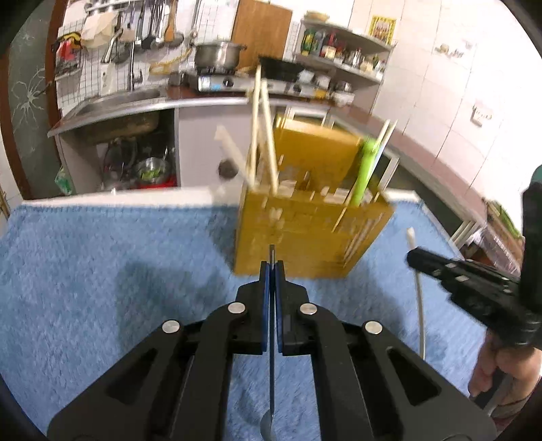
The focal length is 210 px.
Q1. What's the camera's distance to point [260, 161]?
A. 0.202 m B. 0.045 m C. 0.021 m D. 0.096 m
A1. A.

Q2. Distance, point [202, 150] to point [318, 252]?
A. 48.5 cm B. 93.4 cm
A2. B.

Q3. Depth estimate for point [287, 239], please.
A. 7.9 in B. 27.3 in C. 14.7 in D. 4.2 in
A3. A.

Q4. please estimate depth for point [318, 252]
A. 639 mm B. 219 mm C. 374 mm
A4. B.

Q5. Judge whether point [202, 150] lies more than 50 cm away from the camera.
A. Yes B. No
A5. A.

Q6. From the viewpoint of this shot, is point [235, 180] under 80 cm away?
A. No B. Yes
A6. A.

